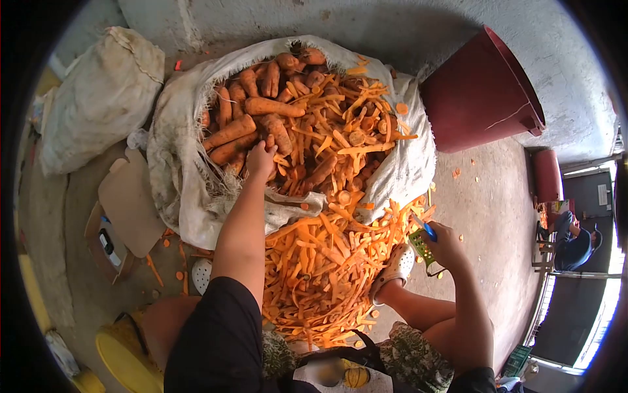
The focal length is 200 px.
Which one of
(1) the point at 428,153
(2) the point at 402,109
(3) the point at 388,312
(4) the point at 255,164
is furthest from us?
(3) the point at 388,312

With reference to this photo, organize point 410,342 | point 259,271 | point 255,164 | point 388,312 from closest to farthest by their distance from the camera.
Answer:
point 259,271, point 410,342, point 255,164, point 388,312

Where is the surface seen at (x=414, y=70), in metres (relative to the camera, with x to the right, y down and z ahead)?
(0.455, -0.655, 0.767)

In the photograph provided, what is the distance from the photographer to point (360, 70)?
52.1cm

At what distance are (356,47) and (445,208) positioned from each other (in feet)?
2.712

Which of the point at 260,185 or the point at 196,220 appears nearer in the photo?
the point at 260,185

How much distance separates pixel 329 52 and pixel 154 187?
2.248 feet

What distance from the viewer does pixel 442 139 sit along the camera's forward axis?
2.411 ft

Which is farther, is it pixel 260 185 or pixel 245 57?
pixel 245 57

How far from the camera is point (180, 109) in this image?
1.455 feet

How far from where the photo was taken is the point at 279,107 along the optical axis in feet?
1.630

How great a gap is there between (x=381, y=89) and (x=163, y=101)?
0.695m

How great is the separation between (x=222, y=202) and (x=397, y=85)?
0.655m

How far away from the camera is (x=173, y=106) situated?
1.438ft

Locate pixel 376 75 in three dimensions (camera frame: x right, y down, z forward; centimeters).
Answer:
(17.5, -41.1, 54.3)

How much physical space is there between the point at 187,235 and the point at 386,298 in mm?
623

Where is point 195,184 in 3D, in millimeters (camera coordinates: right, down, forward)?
(-352, -49, 483)

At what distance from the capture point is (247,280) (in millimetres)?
241

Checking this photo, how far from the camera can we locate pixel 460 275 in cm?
27.4

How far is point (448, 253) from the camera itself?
0.992 ft

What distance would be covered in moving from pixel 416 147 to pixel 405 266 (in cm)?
41.1

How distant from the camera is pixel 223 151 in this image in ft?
1.624

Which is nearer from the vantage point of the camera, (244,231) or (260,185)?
(244,231)
